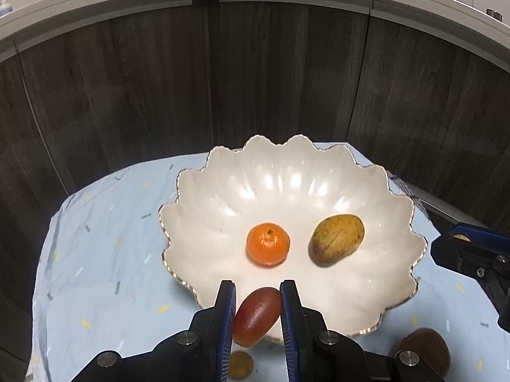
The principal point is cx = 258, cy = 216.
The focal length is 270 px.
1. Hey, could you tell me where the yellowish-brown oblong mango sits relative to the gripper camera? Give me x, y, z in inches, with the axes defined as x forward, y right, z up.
(11.0, 3.5, -0.8)
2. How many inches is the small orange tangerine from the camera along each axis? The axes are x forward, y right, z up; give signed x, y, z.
(10.7, 0.5, -0.9)
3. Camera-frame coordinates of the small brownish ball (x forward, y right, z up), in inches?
(8.0, -0.6, -4.9)
